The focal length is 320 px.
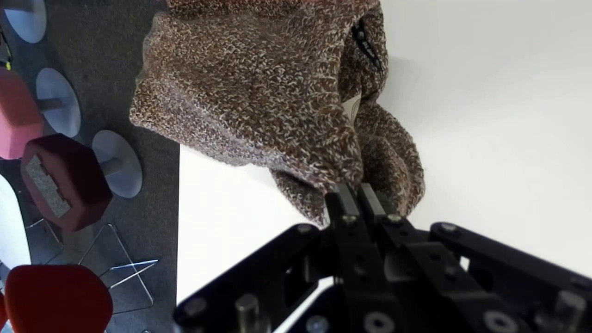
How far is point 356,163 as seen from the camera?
16.2 cm

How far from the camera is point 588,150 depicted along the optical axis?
0.337 metres

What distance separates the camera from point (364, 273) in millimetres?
88

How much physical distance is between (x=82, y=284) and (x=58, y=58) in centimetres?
138.2

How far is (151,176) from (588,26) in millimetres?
1972

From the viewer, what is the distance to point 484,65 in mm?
351

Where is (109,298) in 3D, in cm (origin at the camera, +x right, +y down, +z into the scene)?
(-114.3, 83.4, 199.1)

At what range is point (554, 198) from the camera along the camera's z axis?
366 mm

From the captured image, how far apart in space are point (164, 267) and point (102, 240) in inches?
24.89

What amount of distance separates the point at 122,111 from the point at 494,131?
193.1cm

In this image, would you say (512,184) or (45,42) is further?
(45,42)

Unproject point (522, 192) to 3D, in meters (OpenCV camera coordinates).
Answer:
(0.276, 0.031, 0.378)

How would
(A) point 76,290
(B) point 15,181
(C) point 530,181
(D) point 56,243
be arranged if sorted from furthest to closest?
(D) point 56,243 > (B) point 15,181 > (A) point 76,290 > (C) point 530,181

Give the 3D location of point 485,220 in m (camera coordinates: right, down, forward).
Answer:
(0.250, 0.071, 0.407)

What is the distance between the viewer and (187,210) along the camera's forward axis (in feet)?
2.174

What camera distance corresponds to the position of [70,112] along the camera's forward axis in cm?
206.6

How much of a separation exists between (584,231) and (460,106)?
0.201 m

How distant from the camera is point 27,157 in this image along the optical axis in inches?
65.09

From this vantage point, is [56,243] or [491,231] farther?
[56,243]

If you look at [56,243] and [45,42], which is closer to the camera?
[45,42]

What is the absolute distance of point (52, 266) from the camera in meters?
1.853

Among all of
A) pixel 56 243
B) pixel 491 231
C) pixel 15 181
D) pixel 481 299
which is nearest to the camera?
pixel 481 299

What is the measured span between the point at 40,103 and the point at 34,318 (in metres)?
1.307
